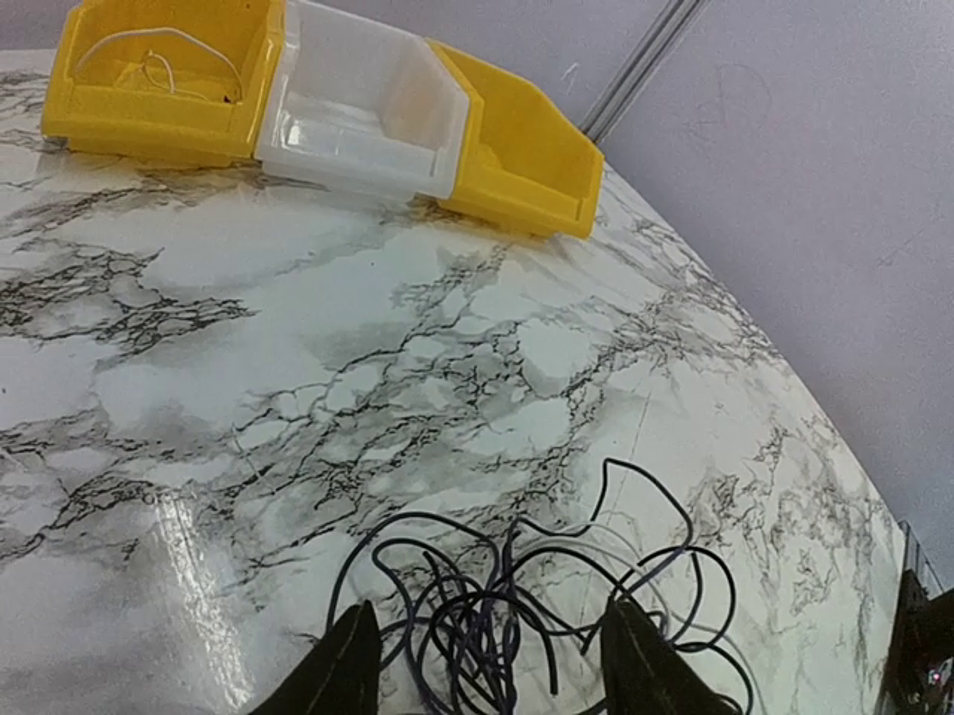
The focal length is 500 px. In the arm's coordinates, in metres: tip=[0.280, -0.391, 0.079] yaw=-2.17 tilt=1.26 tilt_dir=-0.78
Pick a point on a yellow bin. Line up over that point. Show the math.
Yellow bin: at (157, 78)
Where the gripper would land: (383, 672)
Error right in the image ≈ -0.241 m
Error up in the image ≈ 0.317 m
Image right, in the arm's axes = (cos(yaw), sin(yaw)) = (cos(-2.17), sin(-2.17)) = (-0.564, -0.826)
Image up, in the arm's axes = (-sin(yaw), cos(yaw)) = (0.826, -0.564)
Move = error right × image right + error up × image up = -0.241 × (-0.564, -0.826) + 0.317 × (0.826, -0.564) = (0.398, 0.020) m
Target = tip + move = (0.280, -0.391) + (0.398, 0.020) = (0.678, -0.371) m
Distance to move = √(0.398² + 0.020²) = 0.399 m
Lined up to begin with (within 0.02 m)? 0.399 ≥ 0.02, so no
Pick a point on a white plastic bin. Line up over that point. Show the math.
White plastic bin: at (365, 115)
Where the gripper would land: (383, 672)
Error right in the image ≈ -0.081 m
Error up in the image ≈ 0.389 m
Image right, in the arm's axes = (cos(yaw), sin(yaw)) = (cos(-2.17), sin(-2.17)) = (-0.564, -0.826)
Image up, in the arm's axes = (-sin(yaw), cos(yaw)) = (0.826, -0.564)
Move = error right × image right + error up × image up = -0.081 × (-0.564, -0.826) + 0.389 × (0.826, -0.564) = (0.367, -0.152) m
Target = tip + move = (0.280, -0.391) + (0.367, -0.152) = (0.647, -0.543) m
Distance to move = √(0.367² + (-0.152)²) = 0.397 m
Lined up to begin with (within 0.02 m)? 0.397 ≥ 0.02, so no
